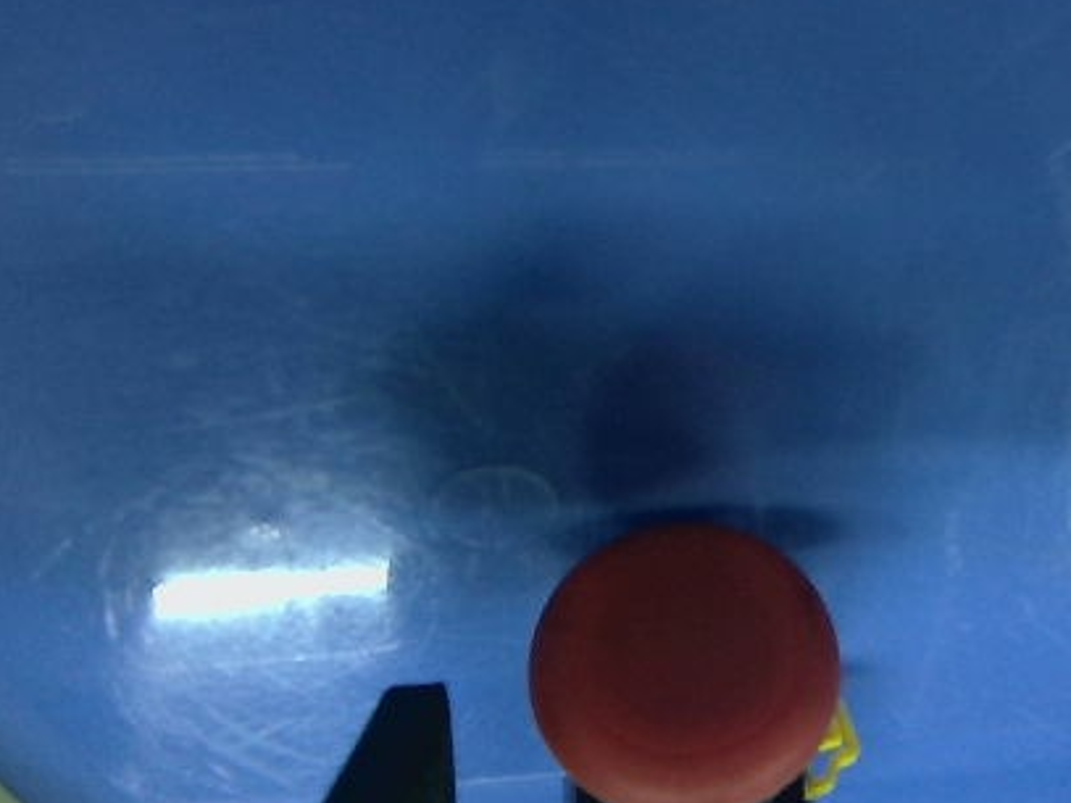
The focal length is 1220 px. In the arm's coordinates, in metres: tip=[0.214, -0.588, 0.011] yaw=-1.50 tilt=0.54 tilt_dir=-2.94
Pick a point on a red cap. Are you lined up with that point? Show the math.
Red cap: pixel (682, 662)
Spot straight below the gripper: (793, 572)
Offset right in the picture ≈ -0.017 m
Offset up in the picture ≈ 0.014 m, ignoring height (the point only appears below the landing spot because of the viewpoint)
Picture right, in the arm's axes = (cos(yaw), sin(yaw)) = (cos(-1.50), sin(-1.50)) = (0.071, -0.997)
Picture up, in the arm's axes = (-sin(yaw), cos(yaw)) = (0.997, 0.071)
Move = offset right * picture right + offset up * picture up = -0.017 * (0.071, -0.997) + 0.014 * (0.997, 0.071) = (0.013, 0.018) m
New position = tip + move = (0.214, -0.588) + (0.013, 0.018) = (0.227, -0.570) m
Length of the move = sqrt(0.013^2 + 0.018^2) = 0.022 m
Lined up (within 0.02 m)? 0.022 >= 0.02, so no
